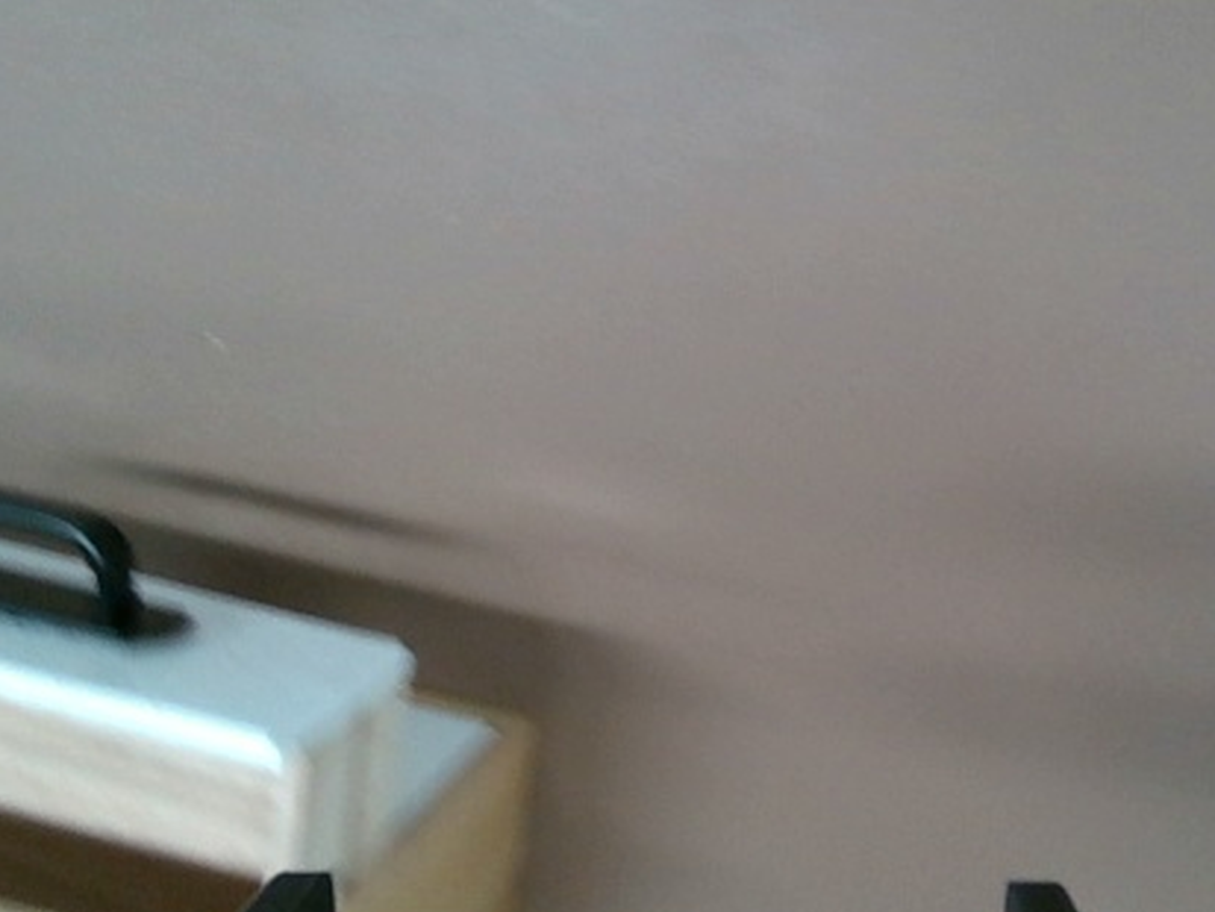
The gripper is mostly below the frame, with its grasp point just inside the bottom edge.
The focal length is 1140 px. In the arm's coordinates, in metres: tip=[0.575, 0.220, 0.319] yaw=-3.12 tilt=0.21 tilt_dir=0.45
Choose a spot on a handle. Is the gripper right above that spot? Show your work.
Handle: pixel (4, 513)
Spot straight below the gripper: (866, 485)
Gap right in the image ≈ -0.261 m
Gap up in the image ≈ 0.015 m (measured parallel to the ground, though from here the point appears below the landing spot)
Image right, in the arm's axes = (cos(yaw), sin(yaw)) = (cos(-3.12), sin(-3.12)) = (-1.000, -0.022)
Image up, in the arm's axes = (-sin(yaw), cos(yaw)) = (0.022, -1.000)
Move = gap right × image right + gap up × image up = -0.261 × (-1.000, -0.022) + 0.015 × (0.022, -1.000) = (0.261, -0.009) m
Goal = tip + move = (0.575, 0.220) + (0.261, -0.009) = (0.836, 0.211) m
Length of the move = √(0.261² + (-0.009)²) = 0.261 m
Lined up (within 0.02 m)? 0.261 ≥ 0.02, so no
